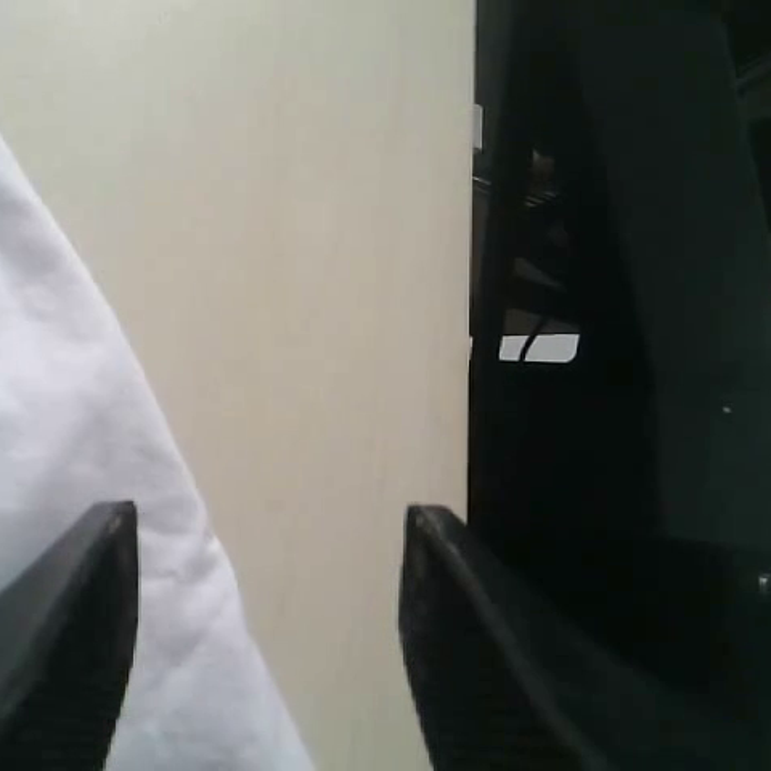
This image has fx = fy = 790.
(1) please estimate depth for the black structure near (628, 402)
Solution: 0.399 m
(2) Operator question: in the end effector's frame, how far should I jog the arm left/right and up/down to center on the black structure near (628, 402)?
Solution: 0.178 m to the right, then 0.093 m down
